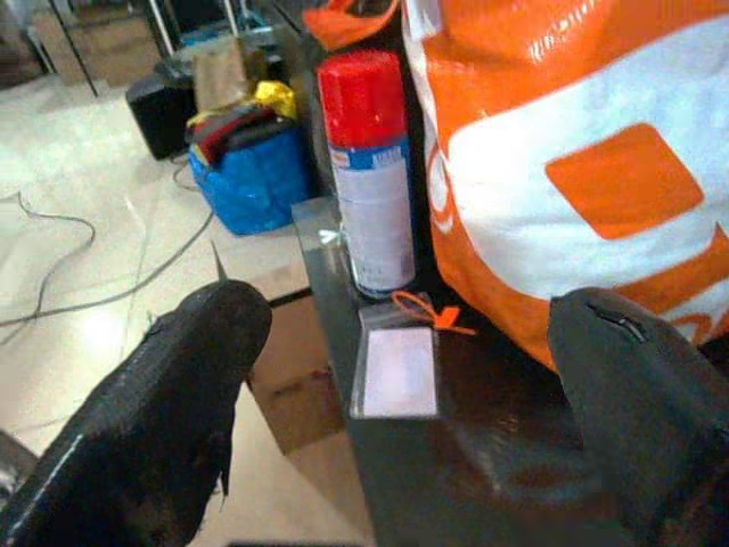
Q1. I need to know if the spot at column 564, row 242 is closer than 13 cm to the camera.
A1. Nope

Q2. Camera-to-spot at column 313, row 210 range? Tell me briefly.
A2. 58.0 cm.

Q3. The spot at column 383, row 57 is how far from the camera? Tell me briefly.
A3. 31.5 cm or so.

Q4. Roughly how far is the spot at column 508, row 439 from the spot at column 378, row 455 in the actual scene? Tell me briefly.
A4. roughly 8.6 cm

